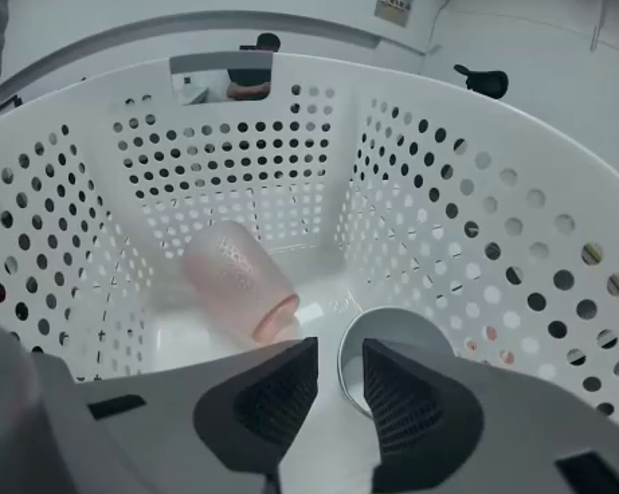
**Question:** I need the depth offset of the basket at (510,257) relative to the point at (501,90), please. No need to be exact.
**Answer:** -46cm

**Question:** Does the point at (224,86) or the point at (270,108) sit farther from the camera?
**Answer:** the point at (224,86)

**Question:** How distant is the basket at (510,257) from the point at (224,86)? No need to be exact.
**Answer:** 249cm

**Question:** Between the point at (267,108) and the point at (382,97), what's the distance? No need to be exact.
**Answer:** 9cm

